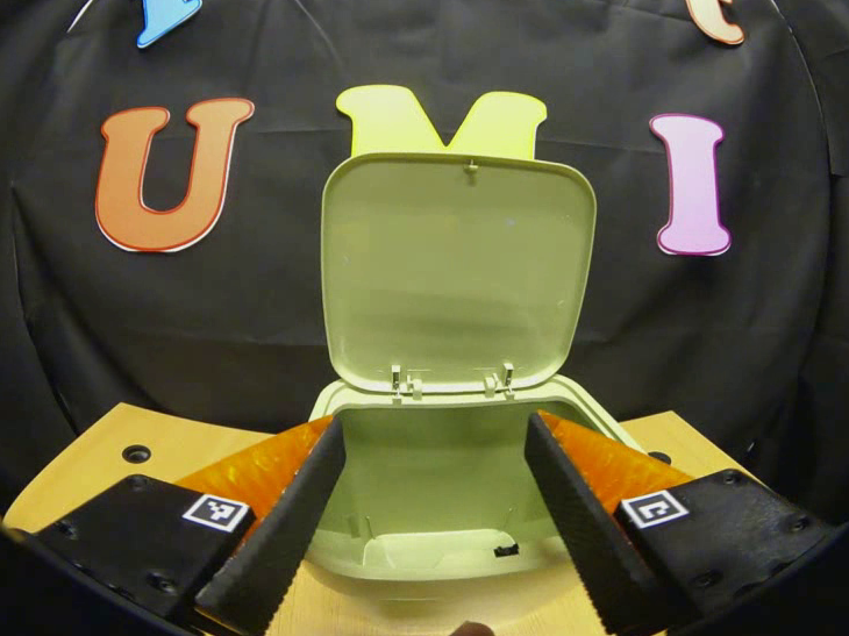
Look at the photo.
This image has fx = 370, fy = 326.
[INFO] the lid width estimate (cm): 17.2
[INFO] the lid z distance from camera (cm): 22.2
